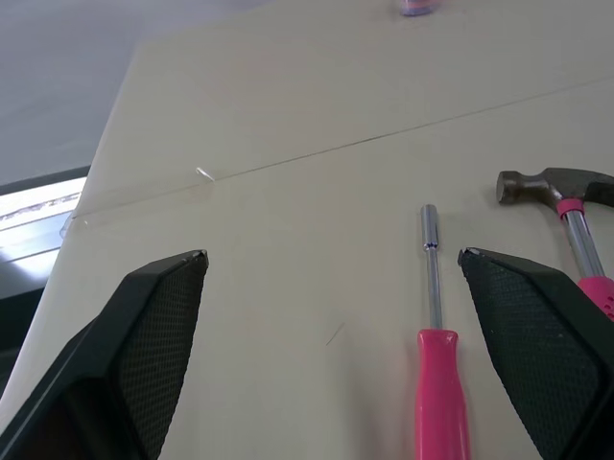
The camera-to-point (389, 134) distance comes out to thirty-one centimetres.
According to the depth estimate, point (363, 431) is seventeen centimetres from the camera.
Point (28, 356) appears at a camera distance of twenty-four centimetres.
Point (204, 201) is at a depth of thirty centimetres.
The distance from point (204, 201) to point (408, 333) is nineteen centimetres.
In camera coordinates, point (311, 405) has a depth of eighteen centimetres.
